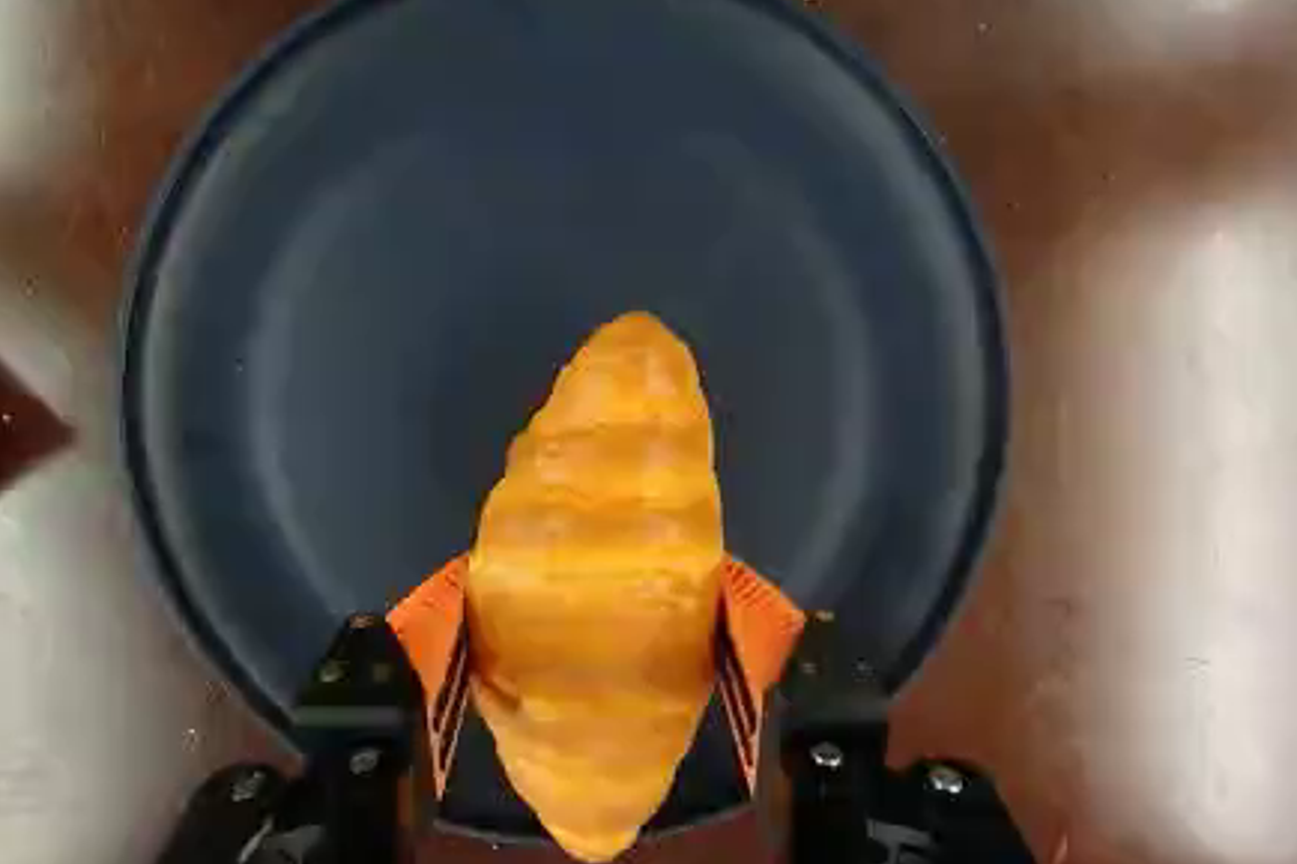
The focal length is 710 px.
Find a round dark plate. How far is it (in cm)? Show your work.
Location: (515, 144)
Endpoints: (122, 360), (995, 291)
Span in the image = √((995 − 122)² + (360 − 291)²) = 876 px
Real span ≈ 25.1 cm
Depth = focal length × real span / span in the image = 710 × 25.1 / 876 = 20.3 cm
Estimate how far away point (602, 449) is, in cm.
15.8
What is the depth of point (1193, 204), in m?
0.202
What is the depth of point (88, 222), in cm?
22.5
